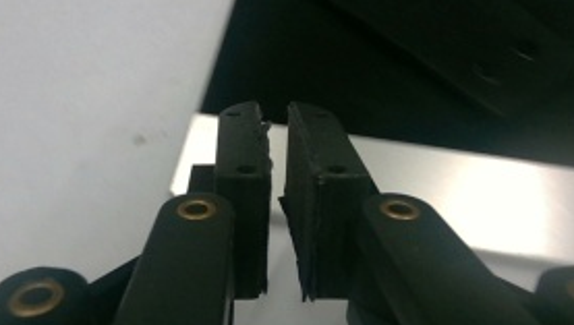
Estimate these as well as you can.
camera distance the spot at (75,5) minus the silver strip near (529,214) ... 4 cm
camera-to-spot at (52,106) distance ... 15 cm
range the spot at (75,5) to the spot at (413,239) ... 17 cm
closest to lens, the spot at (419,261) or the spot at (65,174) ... The spot at (419,261)
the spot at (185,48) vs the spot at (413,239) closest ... The spot at (413,239)
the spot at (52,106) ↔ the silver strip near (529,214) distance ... 16 cm
